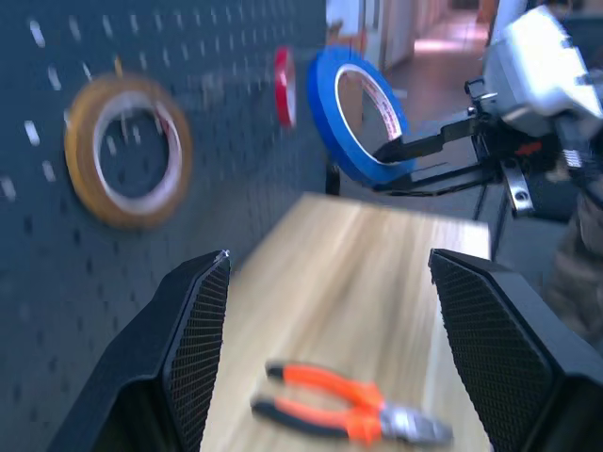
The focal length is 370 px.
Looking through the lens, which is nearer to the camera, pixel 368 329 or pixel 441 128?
pixel 441 128

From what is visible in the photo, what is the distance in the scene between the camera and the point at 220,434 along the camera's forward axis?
0.28m

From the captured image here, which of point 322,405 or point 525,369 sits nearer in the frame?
point 525,369

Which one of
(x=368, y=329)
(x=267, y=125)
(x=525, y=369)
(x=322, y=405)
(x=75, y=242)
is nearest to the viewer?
(x=525, y=369)

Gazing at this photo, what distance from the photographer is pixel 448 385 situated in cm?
31.7

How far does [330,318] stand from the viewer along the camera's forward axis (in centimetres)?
38.7

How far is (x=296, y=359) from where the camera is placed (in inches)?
13.51

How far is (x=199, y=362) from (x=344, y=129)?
18.9cm

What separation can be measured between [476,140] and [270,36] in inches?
10.78

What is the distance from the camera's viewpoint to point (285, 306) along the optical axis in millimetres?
402

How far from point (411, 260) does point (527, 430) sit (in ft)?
1.36

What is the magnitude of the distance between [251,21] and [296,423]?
14.81 inches

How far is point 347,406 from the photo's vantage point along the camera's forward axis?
298mm

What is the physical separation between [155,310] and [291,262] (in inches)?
15.51

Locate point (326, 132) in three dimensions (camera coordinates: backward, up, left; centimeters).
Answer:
(-23.1, 5.9, -1.6)

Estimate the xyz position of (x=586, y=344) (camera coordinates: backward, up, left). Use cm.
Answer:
(-6.2, -2.0, -4.9)

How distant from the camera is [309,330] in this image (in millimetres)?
373

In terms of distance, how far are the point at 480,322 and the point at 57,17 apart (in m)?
0.24

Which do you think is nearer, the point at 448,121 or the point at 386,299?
the point at 448,121

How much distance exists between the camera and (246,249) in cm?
49.2

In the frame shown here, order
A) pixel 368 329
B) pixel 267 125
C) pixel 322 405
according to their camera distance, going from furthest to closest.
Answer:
pixel 267 125, pixel 368 329, pixel 322 405

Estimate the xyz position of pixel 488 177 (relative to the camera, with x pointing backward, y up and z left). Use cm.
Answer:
(-25.5, 3.4, -13.0)

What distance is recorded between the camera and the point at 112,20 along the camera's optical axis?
0.740 feet
